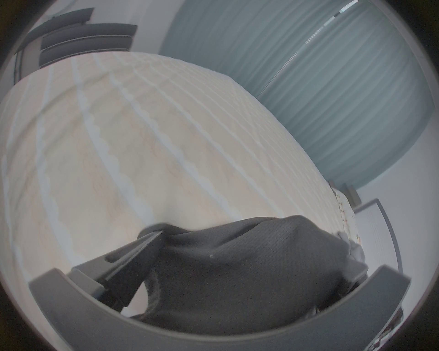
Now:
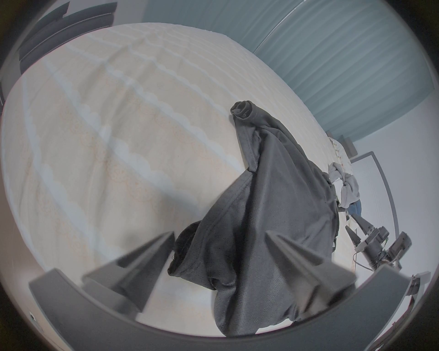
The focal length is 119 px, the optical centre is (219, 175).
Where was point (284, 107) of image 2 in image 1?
[280, 169]
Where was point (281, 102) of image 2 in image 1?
[278, 161]
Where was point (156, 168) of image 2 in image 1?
moved
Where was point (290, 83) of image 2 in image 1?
[292, 131]
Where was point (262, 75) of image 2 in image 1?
[259, 124]
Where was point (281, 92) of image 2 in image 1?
[281, 145]
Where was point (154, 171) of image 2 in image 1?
moved
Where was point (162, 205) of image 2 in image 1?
moved
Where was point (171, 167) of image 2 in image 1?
moved
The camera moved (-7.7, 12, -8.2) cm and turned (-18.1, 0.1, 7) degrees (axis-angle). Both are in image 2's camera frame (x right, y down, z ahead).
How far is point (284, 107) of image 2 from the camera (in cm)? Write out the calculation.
In image 1: (280, 169)
Lens distortion: too large to triangulate
Depth ≈ 36.8 cm
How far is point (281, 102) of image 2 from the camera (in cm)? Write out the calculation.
In image 1: (278, 161)
Lens distortion: too large to triangulate
Depth ≈ 38.2 cm
